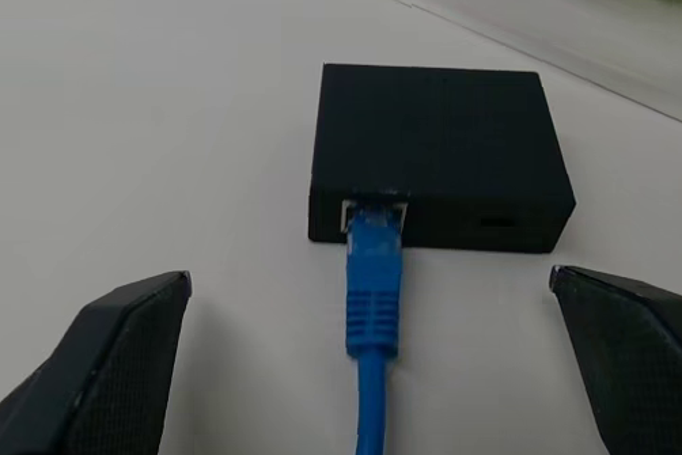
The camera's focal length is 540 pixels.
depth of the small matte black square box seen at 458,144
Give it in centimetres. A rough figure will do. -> 12
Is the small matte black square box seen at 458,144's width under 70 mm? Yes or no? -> yes
